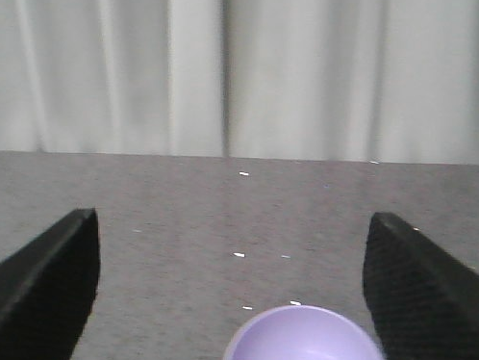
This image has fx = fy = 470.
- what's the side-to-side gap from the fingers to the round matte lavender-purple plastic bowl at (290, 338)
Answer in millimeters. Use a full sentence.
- The side offset from the fingertips to the round matte lavender-purple plastic bowl at (290, 338) works out to 56 mm to the right.
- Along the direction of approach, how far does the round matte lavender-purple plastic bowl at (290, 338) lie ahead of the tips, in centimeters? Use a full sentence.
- Only counting the approach direction, the round matte lavender-purple plastic bowl at (290, 338) is forward of the fingertip plane by 25.0 cm.
